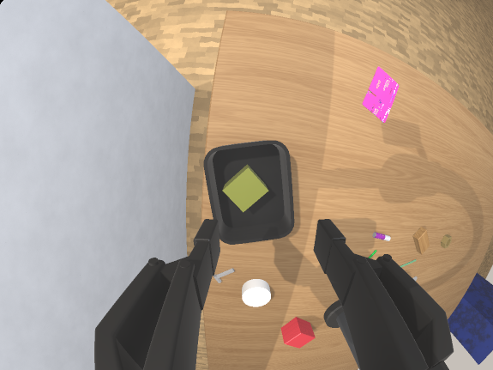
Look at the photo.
For the card, what's the left/right correction for the gripper (mm)? A rough figure will do. -> right 199 millimetres
Relative to where the hand is now, is the spot at pixel 272,54 left or right? -> right
In the end effector's frame, what displacement reaches the block seen at 421,240 (mm)? A rough figure will do. -> right 349 millimetres, down 123 millimetres, forward 154 millimetres
Give me the fingertip distance to the hex key. (Unit: mm) A rough figure will do. -> ~221 millimetres
the depth at the tray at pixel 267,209 (mm)? A rough figure will do. -> ~287 millimetres
Calculate the tool-frame translation, excluding approach, that aligns the gripper with the block seen at 297,332. (Unit: mm) A rough figure will do. -> right 76 millimetres, down 293 millimetres
